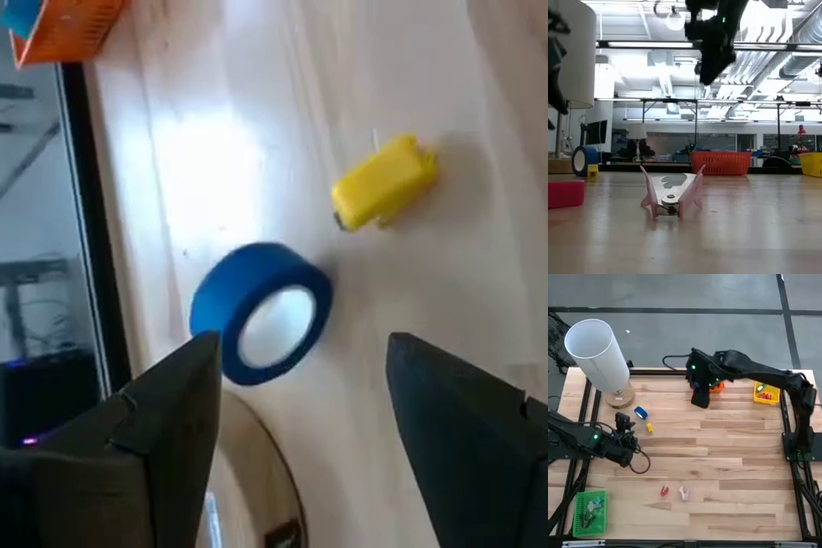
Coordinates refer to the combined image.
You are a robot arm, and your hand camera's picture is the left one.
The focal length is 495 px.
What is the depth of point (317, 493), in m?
0.25
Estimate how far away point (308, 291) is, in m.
0.21
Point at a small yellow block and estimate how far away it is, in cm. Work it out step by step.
Position in the image: (384, 183)
Endpoints: (363, 160), (402, 208)
Size in pixels = √((402 - 363)² + (208 - 160)²) = 62 px
True size ≈ 2.4 cm
Distance = focal length × true size / size in pixels = 495 × 2.4 / 62 = 19.2 cm
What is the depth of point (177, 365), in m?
0.09
